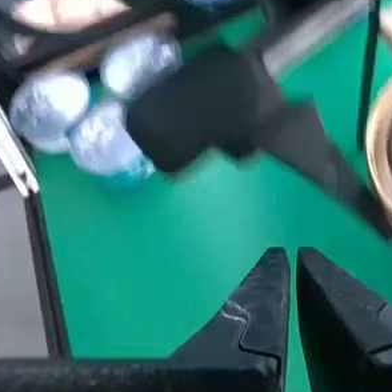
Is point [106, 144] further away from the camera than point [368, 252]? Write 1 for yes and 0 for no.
1
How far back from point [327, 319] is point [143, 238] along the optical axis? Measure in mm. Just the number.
332
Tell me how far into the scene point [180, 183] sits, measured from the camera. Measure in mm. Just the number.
423
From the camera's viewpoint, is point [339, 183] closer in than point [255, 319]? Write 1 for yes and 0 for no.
0
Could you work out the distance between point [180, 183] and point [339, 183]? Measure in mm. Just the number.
279
